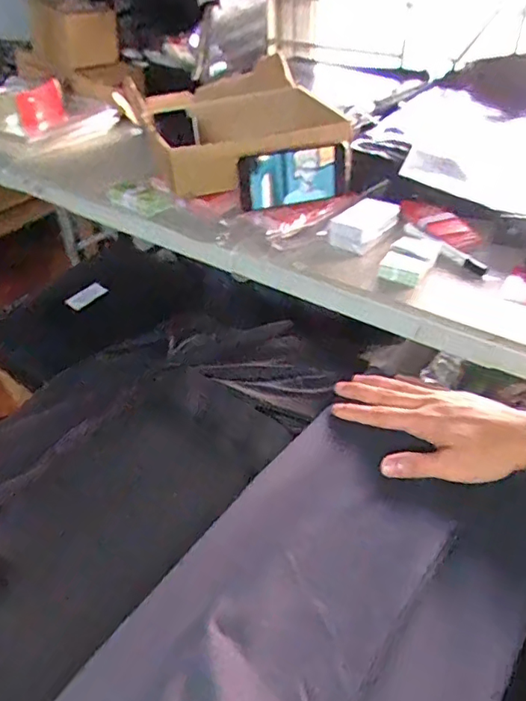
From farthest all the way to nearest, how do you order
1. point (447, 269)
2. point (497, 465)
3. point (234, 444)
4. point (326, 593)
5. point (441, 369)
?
point (441, 369), point (447, 269), point (234, 444), point (497, 465), point (326, 593)

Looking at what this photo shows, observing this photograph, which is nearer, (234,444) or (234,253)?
(234,444)

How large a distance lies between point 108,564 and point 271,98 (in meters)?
0.81

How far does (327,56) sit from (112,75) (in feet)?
1.80

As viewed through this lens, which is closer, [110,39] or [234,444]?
[234,444]

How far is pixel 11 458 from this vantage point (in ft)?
1.66

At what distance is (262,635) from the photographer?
1.251 ft

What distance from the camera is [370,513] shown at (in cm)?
44.9

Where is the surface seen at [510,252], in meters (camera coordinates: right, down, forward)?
(0.339, -0.134, 0.732)

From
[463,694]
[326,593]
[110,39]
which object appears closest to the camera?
[463,694]

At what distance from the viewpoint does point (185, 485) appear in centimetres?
48.4

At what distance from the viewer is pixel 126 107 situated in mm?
1026

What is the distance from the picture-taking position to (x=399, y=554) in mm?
420

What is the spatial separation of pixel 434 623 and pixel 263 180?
57.1 cm

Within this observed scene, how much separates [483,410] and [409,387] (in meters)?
0.08

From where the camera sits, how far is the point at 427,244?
70.7 centimetres

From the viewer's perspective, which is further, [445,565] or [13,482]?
[13,482]

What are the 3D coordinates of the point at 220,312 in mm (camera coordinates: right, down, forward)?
(-99, -90, 1251)

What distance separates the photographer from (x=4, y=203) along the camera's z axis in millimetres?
1536

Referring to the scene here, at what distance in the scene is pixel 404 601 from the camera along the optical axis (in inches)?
15.53

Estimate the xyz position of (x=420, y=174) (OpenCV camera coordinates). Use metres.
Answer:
(0.228, -0.255, 0.776)

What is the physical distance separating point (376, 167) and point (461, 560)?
60.6 centimetres

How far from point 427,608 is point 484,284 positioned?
16.37 inches
